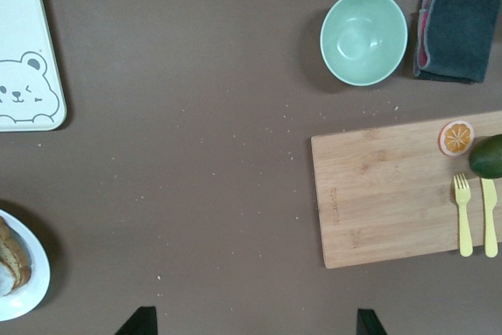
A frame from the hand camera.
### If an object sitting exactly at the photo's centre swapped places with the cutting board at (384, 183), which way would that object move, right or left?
right

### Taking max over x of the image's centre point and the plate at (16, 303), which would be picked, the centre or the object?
the centre

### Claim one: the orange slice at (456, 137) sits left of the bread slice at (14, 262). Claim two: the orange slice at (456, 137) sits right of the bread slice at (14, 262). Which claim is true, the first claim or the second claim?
the second claim

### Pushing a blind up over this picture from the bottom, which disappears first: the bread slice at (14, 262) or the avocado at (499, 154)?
the bread slice

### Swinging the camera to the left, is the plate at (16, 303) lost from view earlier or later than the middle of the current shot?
later

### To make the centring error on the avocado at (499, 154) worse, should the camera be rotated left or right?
left

